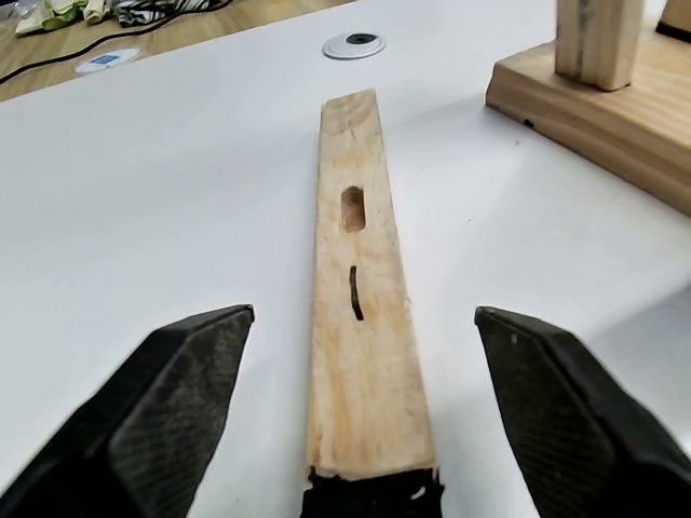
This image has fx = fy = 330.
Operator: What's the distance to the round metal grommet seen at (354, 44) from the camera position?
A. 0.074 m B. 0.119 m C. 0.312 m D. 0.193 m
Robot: C
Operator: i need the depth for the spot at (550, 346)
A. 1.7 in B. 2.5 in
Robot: B
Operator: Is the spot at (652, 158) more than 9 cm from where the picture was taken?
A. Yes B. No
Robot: A
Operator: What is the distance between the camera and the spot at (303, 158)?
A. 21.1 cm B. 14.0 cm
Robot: A
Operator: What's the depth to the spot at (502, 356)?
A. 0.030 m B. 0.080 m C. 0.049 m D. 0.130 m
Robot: B
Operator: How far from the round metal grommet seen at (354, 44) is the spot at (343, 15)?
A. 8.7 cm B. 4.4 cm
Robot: A
